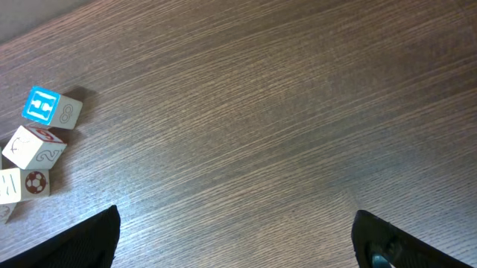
remaining TCP advance to the cube @ 52,109, in centimetres?
Approx. 13.2 cm.

remaining TCP advance to the baseball block @ 24,183, in centimetres?
Roughly 10.2 cm.

need to line up on the cube @ 52,109, how much each way
Measure in centimetres.
Approximately 16.6 cm to the left and 0.2 cm up.

Left of the end effector or right of it, where's the baseball block @ 24,183?
left

